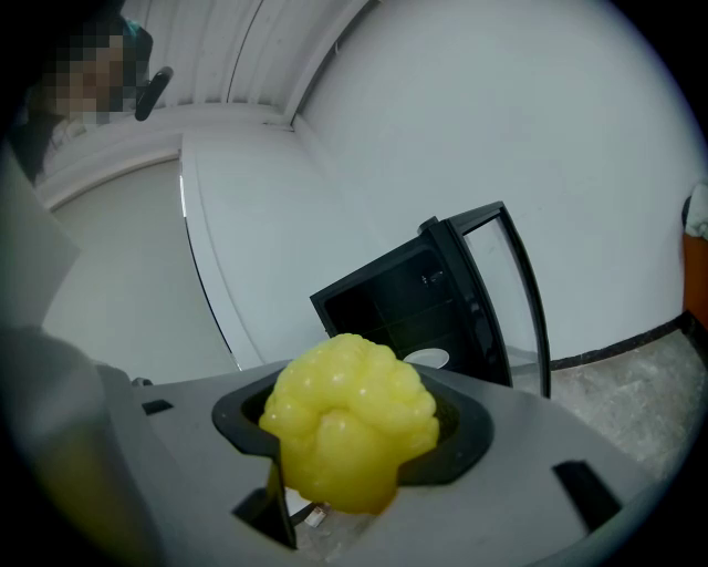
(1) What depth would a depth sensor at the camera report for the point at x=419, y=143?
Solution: roughly 0.731 metres
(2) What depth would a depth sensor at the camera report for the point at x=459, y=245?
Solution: roughly 0.262 metres
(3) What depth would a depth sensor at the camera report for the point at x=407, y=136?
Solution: roughly 0.753 metres
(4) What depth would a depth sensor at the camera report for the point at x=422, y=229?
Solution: roughly 0.308 metres
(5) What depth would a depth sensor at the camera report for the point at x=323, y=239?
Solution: roughly 1.040 metres
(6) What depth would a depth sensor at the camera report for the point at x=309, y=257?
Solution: roughly 0.944 metres
